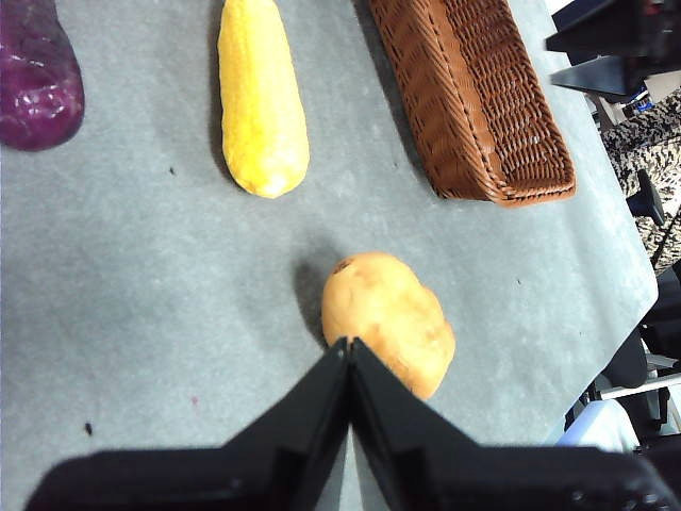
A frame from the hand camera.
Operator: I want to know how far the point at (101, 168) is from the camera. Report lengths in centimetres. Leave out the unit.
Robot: 21.7
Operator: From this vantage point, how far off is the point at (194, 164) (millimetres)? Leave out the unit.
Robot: 252
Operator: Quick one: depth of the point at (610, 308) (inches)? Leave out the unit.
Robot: 24.8
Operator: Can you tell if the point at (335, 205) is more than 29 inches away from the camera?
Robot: No.
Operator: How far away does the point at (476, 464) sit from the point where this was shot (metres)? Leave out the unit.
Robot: 0.055
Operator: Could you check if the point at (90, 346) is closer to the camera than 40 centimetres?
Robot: Yes.
